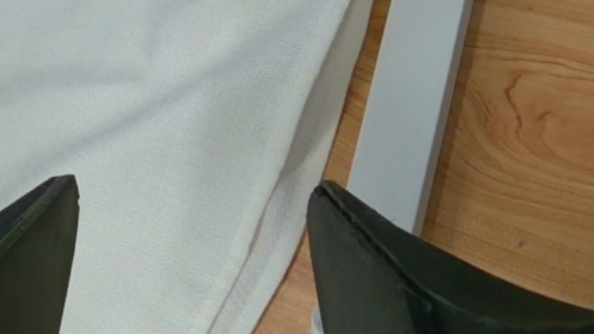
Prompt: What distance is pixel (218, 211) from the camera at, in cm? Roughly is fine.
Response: Estimated at 29 cm.

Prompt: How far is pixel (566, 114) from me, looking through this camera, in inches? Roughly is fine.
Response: Maybe 10 in.

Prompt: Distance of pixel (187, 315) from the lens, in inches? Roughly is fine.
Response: About 11 in from the camera.

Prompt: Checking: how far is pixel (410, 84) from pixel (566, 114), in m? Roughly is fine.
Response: Around 0.06 m, point to point.

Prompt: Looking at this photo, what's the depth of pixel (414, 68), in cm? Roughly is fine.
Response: About 25 cm from the camera.

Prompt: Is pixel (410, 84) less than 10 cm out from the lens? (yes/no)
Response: no

